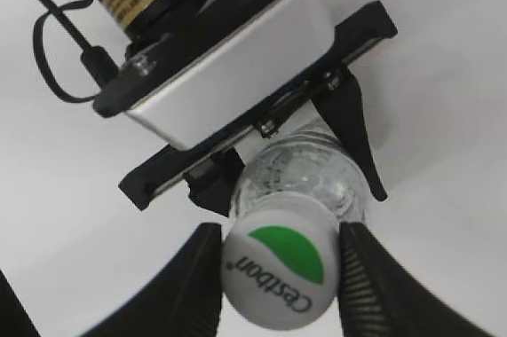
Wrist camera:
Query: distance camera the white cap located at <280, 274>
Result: Around 111 millimetres.
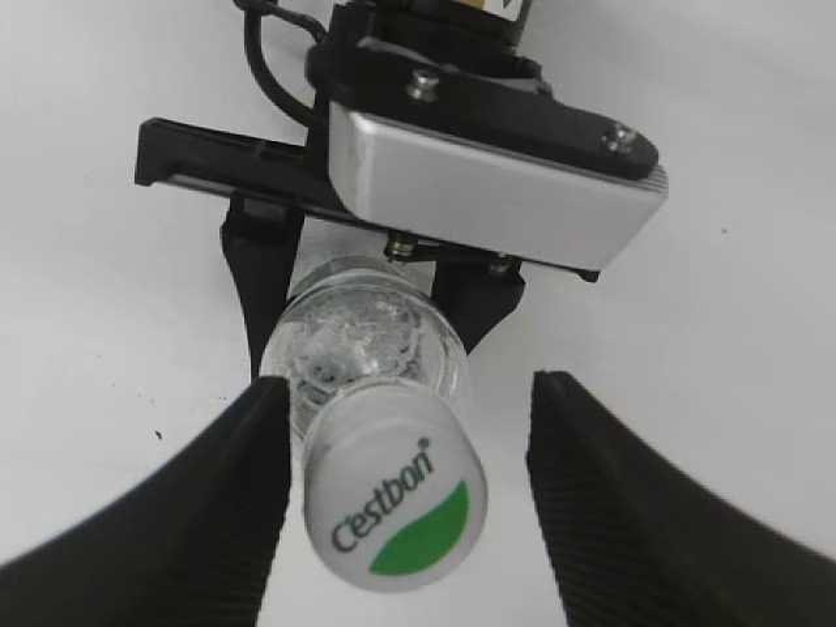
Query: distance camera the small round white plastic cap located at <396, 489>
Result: Around 111 millimetres.
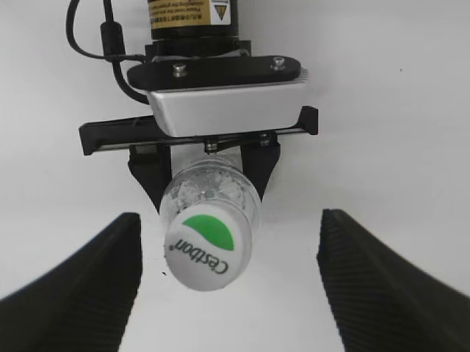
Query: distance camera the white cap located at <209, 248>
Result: Around 137 millimetres.
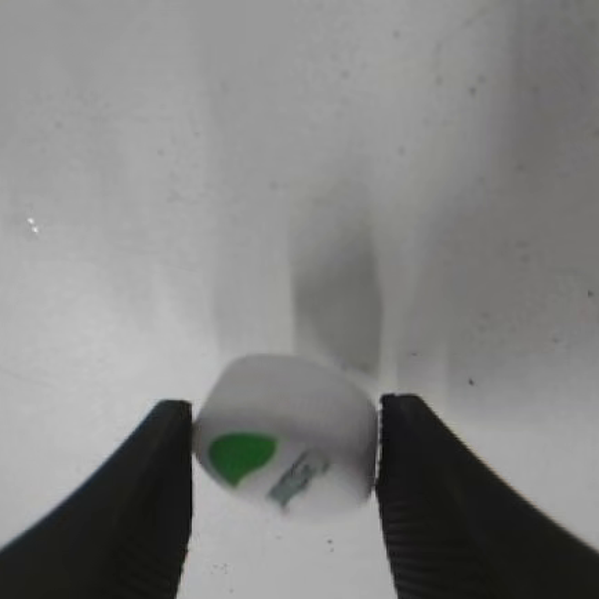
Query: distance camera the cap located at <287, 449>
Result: Around 106 millimetres.
